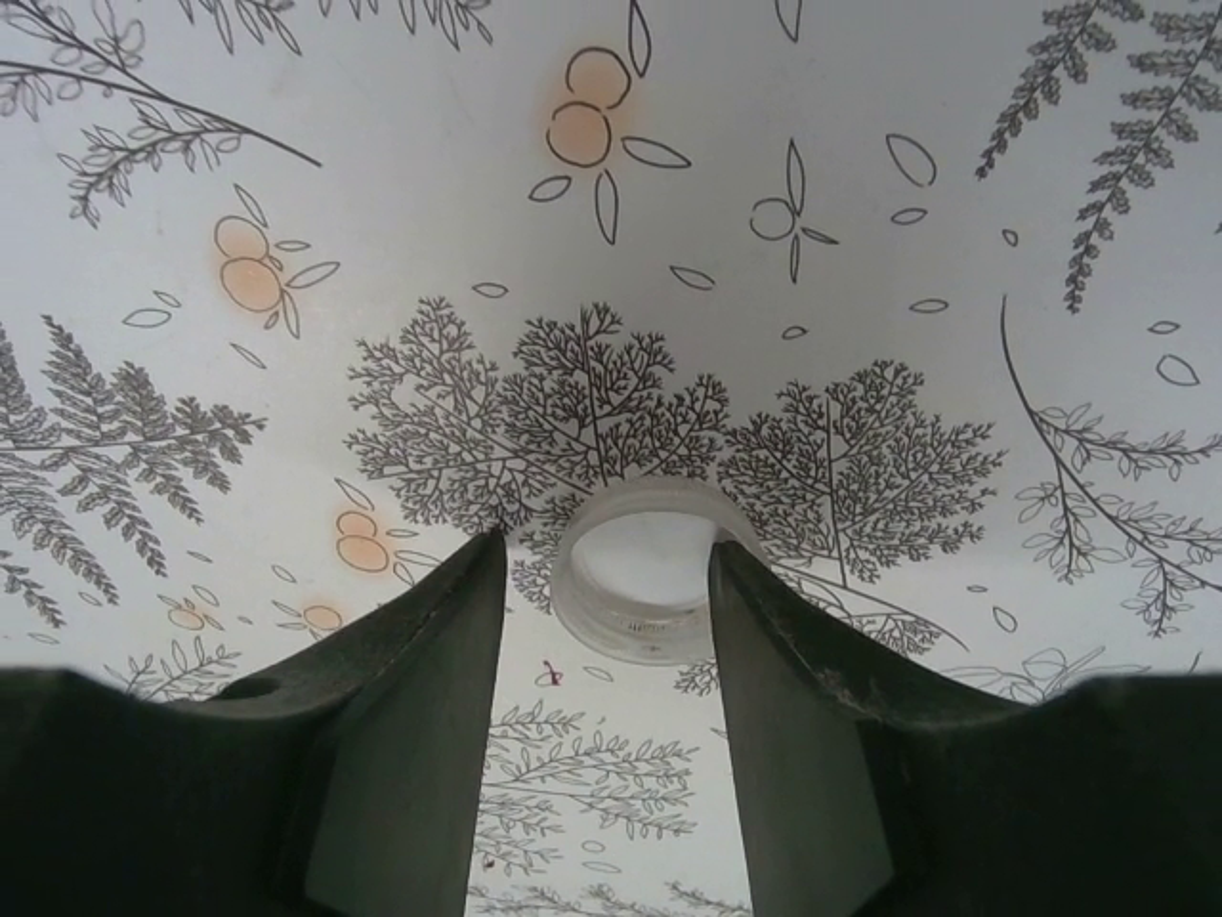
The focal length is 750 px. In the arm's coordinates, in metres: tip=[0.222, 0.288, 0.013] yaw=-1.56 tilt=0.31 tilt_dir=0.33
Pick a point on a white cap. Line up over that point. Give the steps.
White cap: at (648, 597)
Spot straight below the gripper: (607, 541)
Offset right in the image ≈ 0.009 m
Offset up in the image ≈ -0.015 m
Image right, in the arm's axes = (cos(yaw), sin(yaw)) = (cos(-1.56), sin(-1.56)) = (0.011, -1.000)
Image up, in the arm's axes = (-sin(yaw), cos(yaw)) = (1.000, 0.011)
Move = offset right * image right + offset up * image up = 0.009 * (0.011, -1.000) + (-0.015) * (1.000, 0.011) = (-0.015, -0.009) m
Goal = tip + move = (0.222, 0.288) + (-0.015, -0.009) = (0.207, 0.279) m
Distance to move = sqrt((-0.015)^2 + (-0.009)^2) = 0.017 m
Lined up to begin with (within 0.02 m)? 0.017 < 0.02, so yes
